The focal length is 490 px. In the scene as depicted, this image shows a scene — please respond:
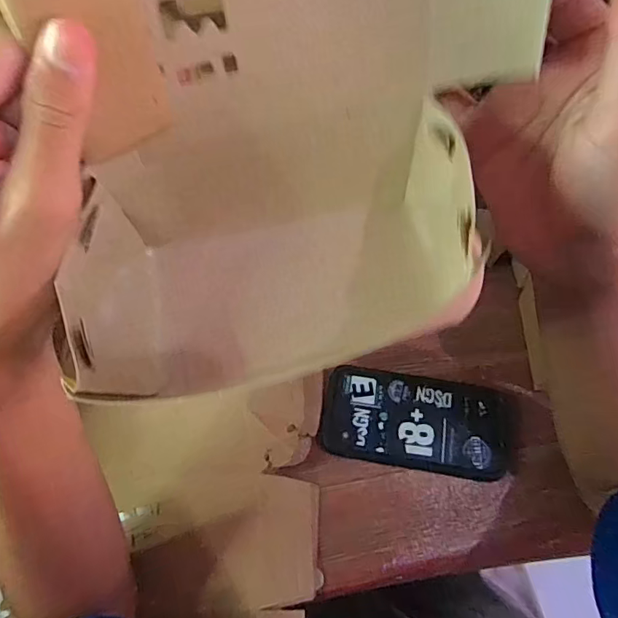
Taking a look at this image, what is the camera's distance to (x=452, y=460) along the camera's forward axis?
0.386 meters

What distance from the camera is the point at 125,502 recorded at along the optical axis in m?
0.376

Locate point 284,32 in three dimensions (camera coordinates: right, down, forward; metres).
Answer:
(-0.009, -0.102, 0.181)

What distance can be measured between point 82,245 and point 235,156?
0.236 ft

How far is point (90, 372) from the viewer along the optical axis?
16.5 cm

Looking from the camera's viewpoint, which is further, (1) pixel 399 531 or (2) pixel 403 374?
(2) pixel 403 374

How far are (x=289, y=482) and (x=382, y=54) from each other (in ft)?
0.995

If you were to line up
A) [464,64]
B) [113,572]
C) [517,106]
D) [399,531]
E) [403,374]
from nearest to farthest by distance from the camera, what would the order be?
[464,64] < [517,106] < [113,572] < [399,531] < [403,374]

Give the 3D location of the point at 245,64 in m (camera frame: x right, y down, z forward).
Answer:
(-0.024, -0.093, 0.185)

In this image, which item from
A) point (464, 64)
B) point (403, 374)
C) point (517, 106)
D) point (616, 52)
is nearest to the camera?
point (616, 52)

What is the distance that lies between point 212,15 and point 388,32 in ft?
0.213

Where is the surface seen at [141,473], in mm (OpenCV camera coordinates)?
(-130, 128, 381)

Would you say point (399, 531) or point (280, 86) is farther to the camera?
point (399, 531)

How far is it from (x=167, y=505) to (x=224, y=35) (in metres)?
0.329

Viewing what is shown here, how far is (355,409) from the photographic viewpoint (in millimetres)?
406

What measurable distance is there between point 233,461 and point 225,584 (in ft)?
0.276

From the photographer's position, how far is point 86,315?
0.178 m

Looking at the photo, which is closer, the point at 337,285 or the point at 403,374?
the point at 337,285

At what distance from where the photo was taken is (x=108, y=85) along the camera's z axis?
6.81 inches

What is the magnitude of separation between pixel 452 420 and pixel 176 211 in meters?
0.285

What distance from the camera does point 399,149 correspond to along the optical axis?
214 millimetres

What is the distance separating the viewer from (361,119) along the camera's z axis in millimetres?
206

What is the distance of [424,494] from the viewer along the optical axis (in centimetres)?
38.8
